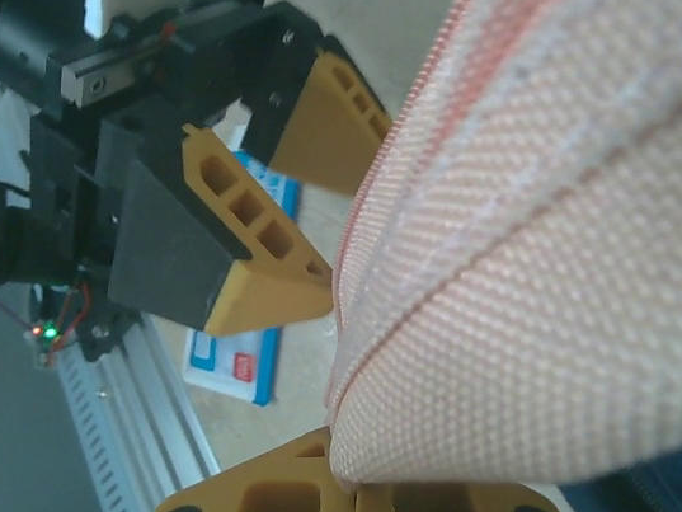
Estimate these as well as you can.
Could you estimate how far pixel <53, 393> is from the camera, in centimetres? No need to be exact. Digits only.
47
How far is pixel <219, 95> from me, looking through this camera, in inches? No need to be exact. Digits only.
7
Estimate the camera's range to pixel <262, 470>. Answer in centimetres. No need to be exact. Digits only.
7
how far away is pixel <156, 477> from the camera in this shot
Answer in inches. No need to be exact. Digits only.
15
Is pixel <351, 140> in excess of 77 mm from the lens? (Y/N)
Y.
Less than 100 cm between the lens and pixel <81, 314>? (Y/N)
Y.
